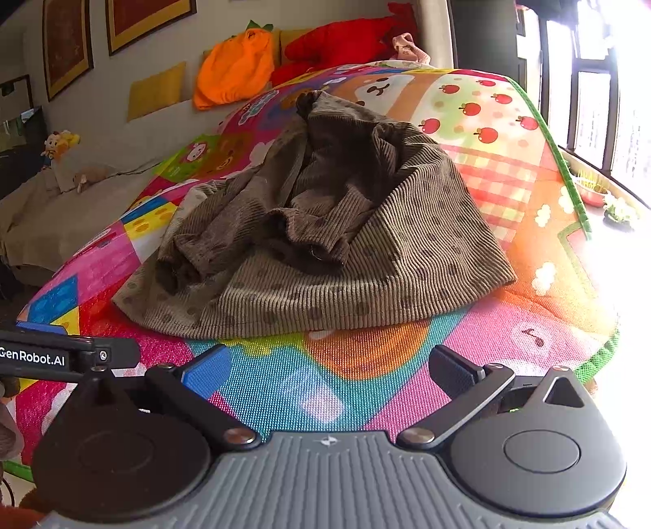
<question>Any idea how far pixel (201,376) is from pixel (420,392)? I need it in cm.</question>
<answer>10.6 centimetres</answer>
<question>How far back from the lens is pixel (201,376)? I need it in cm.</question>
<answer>9.8 centimetres</answer>
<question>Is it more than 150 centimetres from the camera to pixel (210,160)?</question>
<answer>nope</answer>
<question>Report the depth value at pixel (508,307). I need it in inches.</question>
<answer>7.0 inches</answer>
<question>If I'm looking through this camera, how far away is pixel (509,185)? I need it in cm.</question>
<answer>24.9 centimetres</answer>
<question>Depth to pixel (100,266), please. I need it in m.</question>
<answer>0.324 metres</answer>
